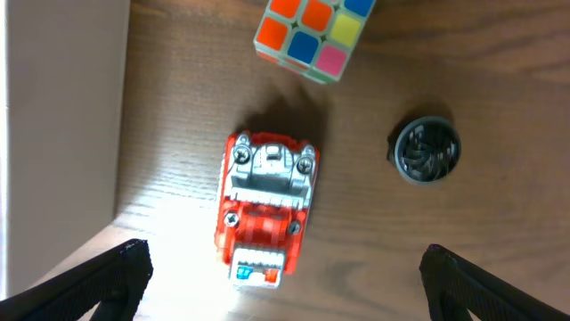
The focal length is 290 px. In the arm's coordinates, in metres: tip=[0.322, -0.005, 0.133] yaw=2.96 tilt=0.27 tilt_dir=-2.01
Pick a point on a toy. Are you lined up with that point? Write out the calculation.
Toy: pixel (270, 164)
Going straight down, the gripper lands at: (273, 194)
Offset right in the picture ~ -0.002 m
Offset up in the picture ~ 0.018 m
Picture right, in the arm's axes = (cos(yaw), sin(yaw)) = (cos(2.96), sin(2.96)) = (-0.984, 0.181)
Picture up, in the arm's axes = (-sin(yaw), cos(yaw)) = (-0.181, -0.984)
Move = offset right * picture right + offset up * picture up = -0.002 * (-0.984, 0.181) + 0.018 * (-0.181, -0.984) = (-0.001, -0.018) m
Target = tip + move = (0.322, -0.005) + (-0.001, -0.018) = (0.321, -0.023) m
Length of the move = sqrt((-0.001)**2 + (-0.018)**2) = 0.018 m
Lined up (within 0.02 m)? 0.018 < 0.02, so yes
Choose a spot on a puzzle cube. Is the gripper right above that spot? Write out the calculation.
Puzzle cube: pixel (309, 29)
Going straight down, the gripper lands at: (273, 194)
Offset right in the picture ~ 0.021 m
Offset up in the picture ~ 0.095 m
Picture right, in the arm's axes = (cos(yaw), sin(yaw)) = (cos(2.96), sin(2.96)) = (-0.984, 0.181)
Picture up, in the arm's axes = (-sin(yaw), cos(yaw)) = (-0.181, -0.984)
Move = offset right * picture right + offset up * picture up = 0.021 * (-0.984, 0.181) + 0.095 * (-0.181, -0.984) = (-0.038, -0.090) m
Target = tip + move = (0.322, -0.005) + (-0.038, -0.090) = (0.284, -0.095) m
Length of the move = sqrt((-0.038)**2 + (-0.090)**2) = 0.098 m
Lined up (within 0.02 m)? 0.098 >= 0.02, so no
